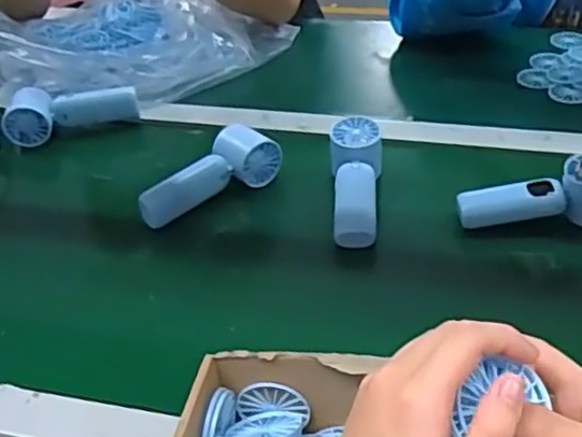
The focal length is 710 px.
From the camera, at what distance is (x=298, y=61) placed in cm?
117.7

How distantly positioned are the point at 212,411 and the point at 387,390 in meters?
0.161

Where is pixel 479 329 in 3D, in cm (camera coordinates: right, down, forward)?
(8.6, 5.1, 32.0)

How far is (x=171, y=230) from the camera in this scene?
0.741 m

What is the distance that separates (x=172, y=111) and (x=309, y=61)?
355 mm

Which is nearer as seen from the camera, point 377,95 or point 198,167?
point 198,167

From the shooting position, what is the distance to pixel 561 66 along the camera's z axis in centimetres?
89.8

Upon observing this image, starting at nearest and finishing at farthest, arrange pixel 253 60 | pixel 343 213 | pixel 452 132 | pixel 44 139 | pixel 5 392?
pixel 5 392 → pixel 343 213 → pixel 452 132 → pixel 44 139 → pixel 253 60

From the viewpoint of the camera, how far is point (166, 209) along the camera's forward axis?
71.1 cm

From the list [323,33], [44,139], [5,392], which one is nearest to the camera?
[5,392]

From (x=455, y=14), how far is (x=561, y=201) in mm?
362

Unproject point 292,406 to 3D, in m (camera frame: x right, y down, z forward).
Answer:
(0.001, 0.128, 0.484)

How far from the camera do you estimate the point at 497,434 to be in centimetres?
30.3

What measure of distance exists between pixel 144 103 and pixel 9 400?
1.472 ft

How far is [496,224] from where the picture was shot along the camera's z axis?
0.664 metres

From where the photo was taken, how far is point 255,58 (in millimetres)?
969

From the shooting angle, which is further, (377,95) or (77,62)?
(377,95)

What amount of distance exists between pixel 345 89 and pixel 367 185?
0.570m

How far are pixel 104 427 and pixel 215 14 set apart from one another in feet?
2.302

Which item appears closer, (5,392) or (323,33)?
(5,392)

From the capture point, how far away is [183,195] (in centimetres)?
72.1

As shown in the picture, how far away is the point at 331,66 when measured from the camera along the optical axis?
3.956 ft

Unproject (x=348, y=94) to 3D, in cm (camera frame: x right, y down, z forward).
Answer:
(10.0, -21.7, 122.9)
